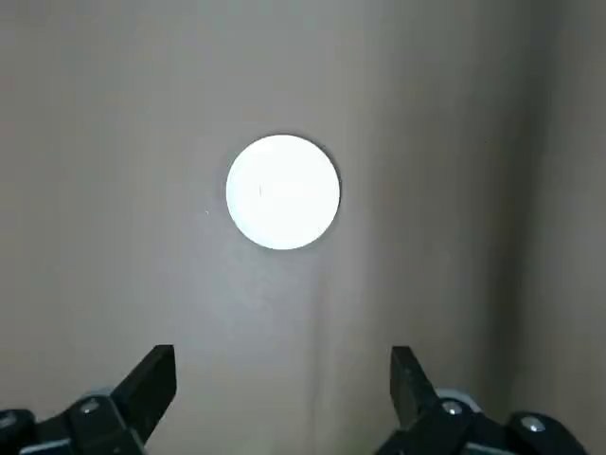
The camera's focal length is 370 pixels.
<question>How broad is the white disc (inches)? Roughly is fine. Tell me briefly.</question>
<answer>Around 7in across.</answer>
